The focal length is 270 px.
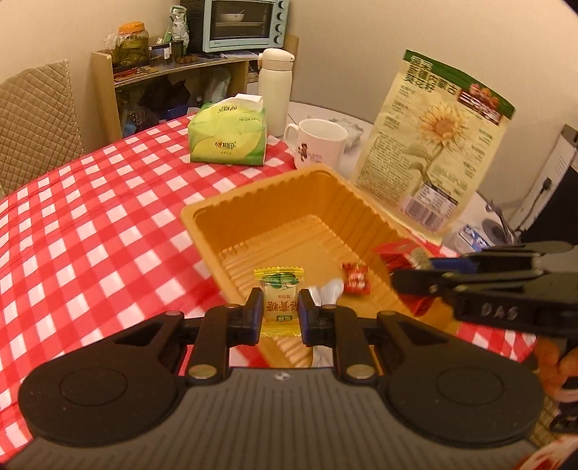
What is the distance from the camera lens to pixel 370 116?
1067 mm

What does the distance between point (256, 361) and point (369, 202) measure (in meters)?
0.228

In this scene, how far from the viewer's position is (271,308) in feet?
0.514

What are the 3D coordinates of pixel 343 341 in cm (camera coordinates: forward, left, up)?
(7.8, -1.9, -3.5)

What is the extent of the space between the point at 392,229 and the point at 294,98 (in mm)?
1232

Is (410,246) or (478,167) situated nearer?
(410,246)

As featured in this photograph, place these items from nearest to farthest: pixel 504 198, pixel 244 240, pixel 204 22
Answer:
pixel 244 240, pixel 504 198, pixel 204 22

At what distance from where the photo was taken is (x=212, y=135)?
1.362 feet

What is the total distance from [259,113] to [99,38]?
1022mm

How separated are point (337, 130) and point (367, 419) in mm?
459

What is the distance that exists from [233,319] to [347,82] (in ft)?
4.027

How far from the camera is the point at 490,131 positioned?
286 millimetres

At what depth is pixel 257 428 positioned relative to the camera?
0.043m

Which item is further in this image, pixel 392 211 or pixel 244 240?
pixel 392 211

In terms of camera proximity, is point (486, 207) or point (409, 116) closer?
point (409, 116)

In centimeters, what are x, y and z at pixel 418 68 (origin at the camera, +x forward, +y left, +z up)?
(32.0, -20.9, 24.4)

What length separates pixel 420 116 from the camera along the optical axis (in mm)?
346

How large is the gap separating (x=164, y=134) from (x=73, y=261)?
1.154ft

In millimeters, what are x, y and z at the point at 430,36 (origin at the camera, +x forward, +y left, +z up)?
(684, -541, 701)

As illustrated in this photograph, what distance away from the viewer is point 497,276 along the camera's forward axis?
0.119m

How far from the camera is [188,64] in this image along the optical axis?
2.854 ft

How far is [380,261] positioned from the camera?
1.053 ft

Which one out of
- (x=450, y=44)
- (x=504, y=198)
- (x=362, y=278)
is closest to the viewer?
(x=362, y=278)
